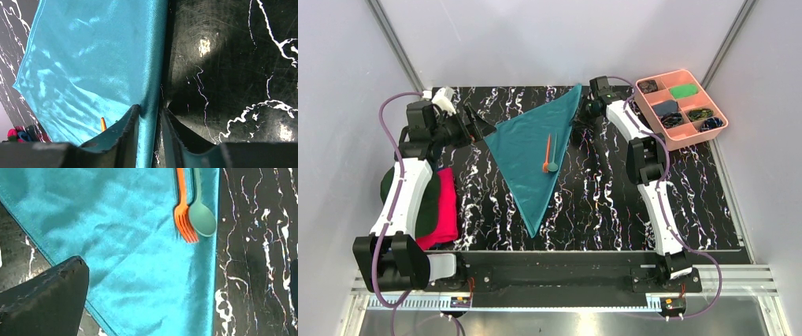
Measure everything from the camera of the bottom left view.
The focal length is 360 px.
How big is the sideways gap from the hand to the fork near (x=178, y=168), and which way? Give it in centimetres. 2.0 cm left
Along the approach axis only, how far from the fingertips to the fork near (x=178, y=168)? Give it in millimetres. 246 mm
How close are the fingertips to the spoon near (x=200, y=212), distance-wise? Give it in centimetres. 29.8 cm
